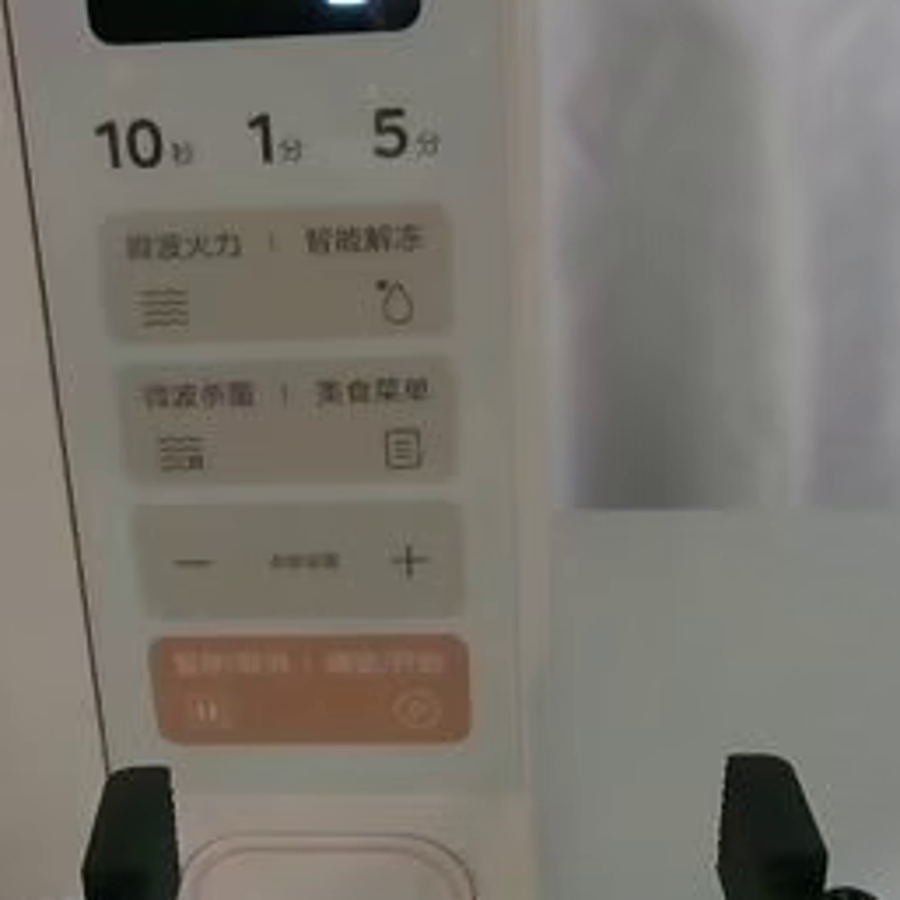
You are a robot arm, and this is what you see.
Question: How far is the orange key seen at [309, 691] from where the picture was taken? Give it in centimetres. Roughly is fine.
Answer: 25cm

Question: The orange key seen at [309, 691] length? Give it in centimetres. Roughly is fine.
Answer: 6cm

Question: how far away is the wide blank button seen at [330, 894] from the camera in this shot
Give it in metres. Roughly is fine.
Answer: 0.27m

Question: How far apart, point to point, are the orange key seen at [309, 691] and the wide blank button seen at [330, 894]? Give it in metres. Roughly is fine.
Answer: 0.05m

